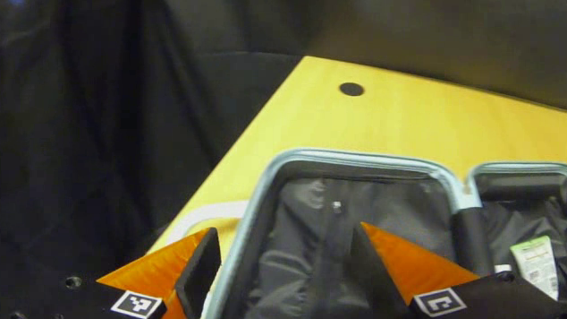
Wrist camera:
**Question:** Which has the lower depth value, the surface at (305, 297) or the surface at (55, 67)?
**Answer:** surface at (305, 297)

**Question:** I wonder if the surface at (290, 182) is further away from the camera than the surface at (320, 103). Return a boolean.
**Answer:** false

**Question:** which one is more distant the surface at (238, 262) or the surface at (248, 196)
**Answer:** surface at (248, 196)

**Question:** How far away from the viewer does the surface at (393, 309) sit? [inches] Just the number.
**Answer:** 3.0

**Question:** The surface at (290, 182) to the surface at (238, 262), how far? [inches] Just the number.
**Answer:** 5.1

